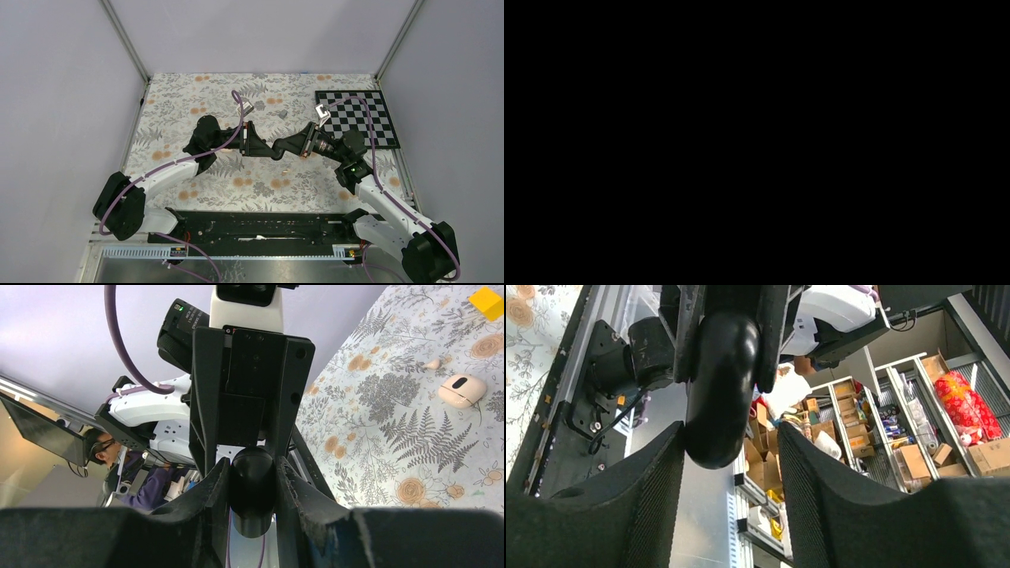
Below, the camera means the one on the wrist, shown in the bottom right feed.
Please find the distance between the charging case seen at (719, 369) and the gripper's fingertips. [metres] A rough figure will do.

0.04 m

